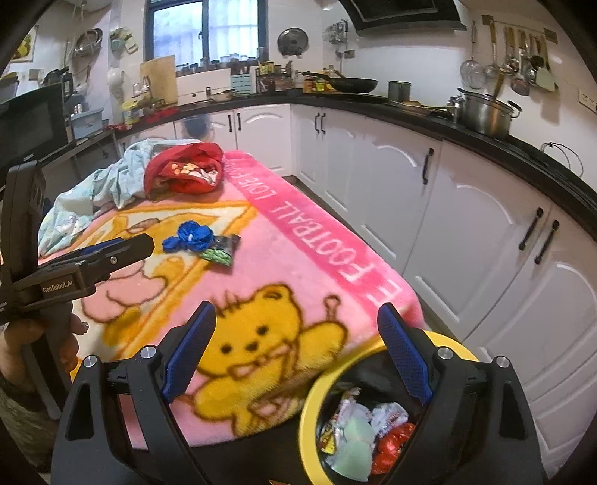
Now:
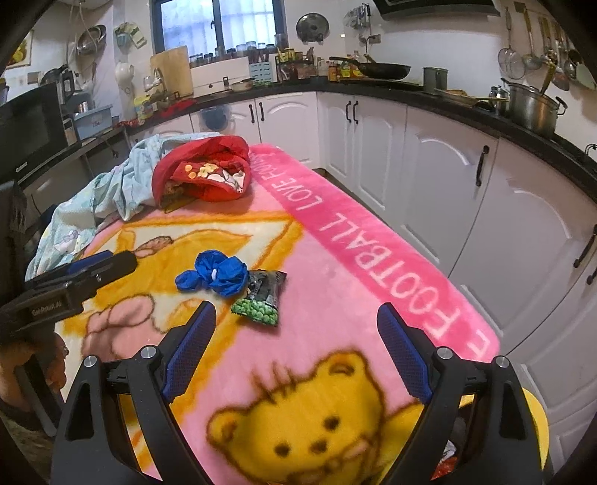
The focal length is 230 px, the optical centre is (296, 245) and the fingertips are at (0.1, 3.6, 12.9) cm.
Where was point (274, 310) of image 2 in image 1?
[229, 257]
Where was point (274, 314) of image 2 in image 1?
[229, 259]
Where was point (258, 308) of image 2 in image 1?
[218, 254]
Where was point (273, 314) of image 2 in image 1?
[228, 259]
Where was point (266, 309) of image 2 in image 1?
[223, 255]
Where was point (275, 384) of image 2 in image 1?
[225, 304]
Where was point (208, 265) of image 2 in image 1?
[186, 231]
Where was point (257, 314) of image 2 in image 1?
[217, 258]
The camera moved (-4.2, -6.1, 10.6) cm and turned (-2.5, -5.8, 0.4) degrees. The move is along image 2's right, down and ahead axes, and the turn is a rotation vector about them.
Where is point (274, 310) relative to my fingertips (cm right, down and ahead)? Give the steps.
Match in image 1: (229, 257)
Lens distortion: small
Without the rotation = (229, 257) rotated by (2.5, 5.8, -0.4) degrees = (254, 247)
Parallax in y = 247 - 310 = -63 px
Pixels from centre = 247 - 245 = 2 px
Depth = (focal length * move down - pixels from centre * move ahead) / parallax = (230 * (-6.1) - 2 * 10.6) / (-63) = (-1403 - 21.2) / (-63) = -1424.2 / (-63) = 22.6 cm
Right of the camera: about -2.2 cm
Down from the camera: about 6.7 cm
From the fingertips = (right, down, depth) - fingertips = (-2.2, 6.7, 22.6) - (0.1, 3.6, 12.9) = (-2.3, 3.1, 9.7) cm
Between the fingers? no
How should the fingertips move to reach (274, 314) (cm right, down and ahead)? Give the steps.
Match in image 1: (229, 259)
Lens distortion: small
Without the rotation = (229, 259) rotated by (2.5, 5.8, -0.4) degrees = (254, 249)
Parallax in y = 249 - 314 = -65 px
Pixels from centre = 249 - 245 = 4 px
Depth = (focal length * move down - pixels from centre * move ahead) / parallax = (230 * (-6.1) - 4 * 10.6) / (-65) = (-1403 - 42.4) / (-65) = -1445.4 / (-65) = 22.2 cm
Right of the camera: about -2.2 cm
Down from the camera: about 6.9 cm
From the fingertips = (right, down, depth) - fingertips = (-2.2, 6.9, 22.2) - (0.1, 3.6, 12.9) = (-2.3, 3.3, 9.3) cm
Between the fingers? no
